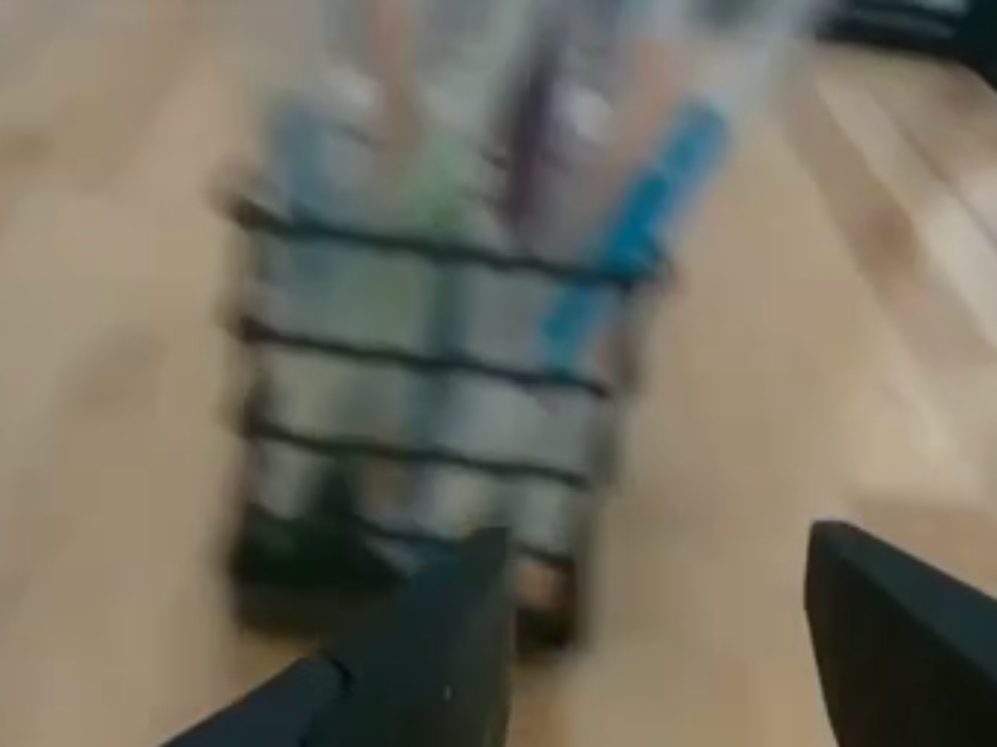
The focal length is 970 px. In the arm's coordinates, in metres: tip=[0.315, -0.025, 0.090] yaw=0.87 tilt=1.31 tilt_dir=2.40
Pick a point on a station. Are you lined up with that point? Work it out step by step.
Station: pixel (430, 430)
Spot straight below the gripper: below the picture
Gap right in the picture: about -0.034 m
Gap up in the picture: about 0.067 m
Picture right, in the arm's axes = (cos(yaw), sin(yaw)) = (cos(0.87), sin(0.87)) = (0.645, 0.764)
Picture up, in the arm's axes = (-sin(yaw), cos(yaw)) = (-0.764, 0.645)
Move = gap right * picture right + gap up * picture up = -0.034 * (0.645, 0.764) + 0.067 * (-0.764, 0.645) = (-0.073, 0.017) m
Goal = tip + move = (0.315, -0.025) + (-0.073, 0.017) = (0.242, -0.008) m
Distance to move = sqrt((-0.073)^2 + 0.017^2) = 0.075 m
Lined up (within 0.02 m)? 0.075 >= 0.02, so no
